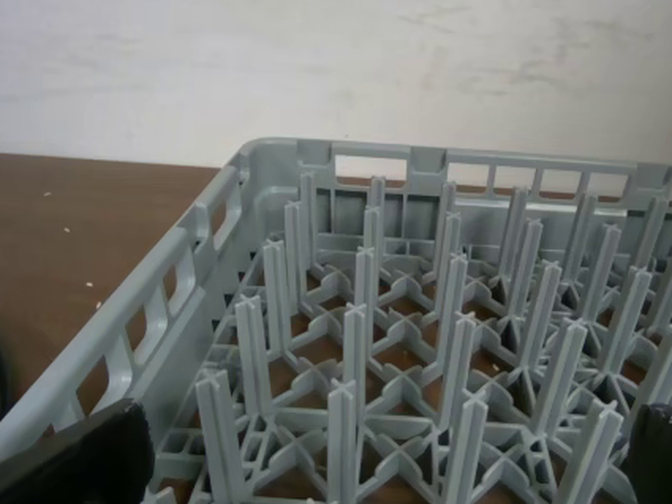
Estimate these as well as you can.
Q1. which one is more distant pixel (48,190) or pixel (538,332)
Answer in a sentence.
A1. Pixel (48,190) is further away.

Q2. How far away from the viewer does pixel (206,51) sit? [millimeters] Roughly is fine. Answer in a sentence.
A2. The camera is 574 millimetres from pixel (206,51).

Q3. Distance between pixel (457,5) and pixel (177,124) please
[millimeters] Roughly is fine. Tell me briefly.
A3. Looks like 345 millimetres.

